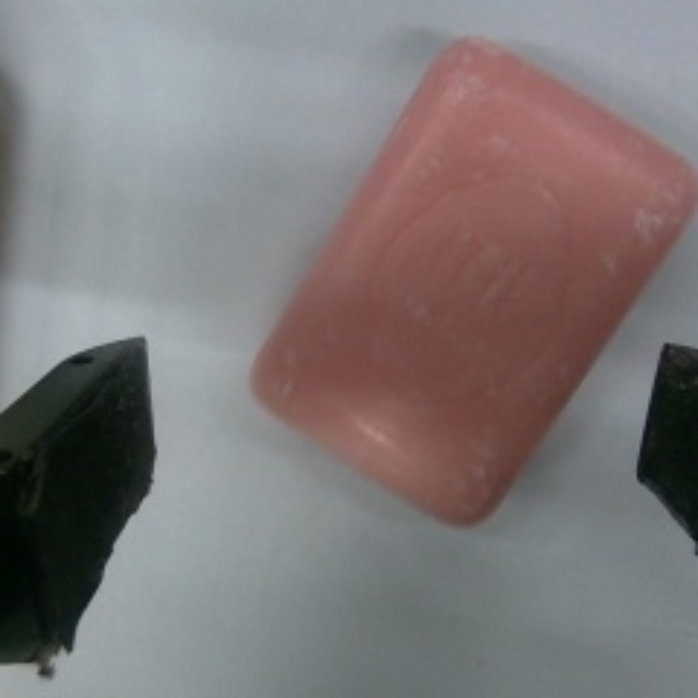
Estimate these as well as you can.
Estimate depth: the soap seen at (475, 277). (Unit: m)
Around 0.110 metres.

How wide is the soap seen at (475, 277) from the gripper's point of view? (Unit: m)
Around 0.052 metres.

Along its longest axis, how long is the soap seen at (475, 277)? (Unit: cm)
Around 7.7 centimetres.

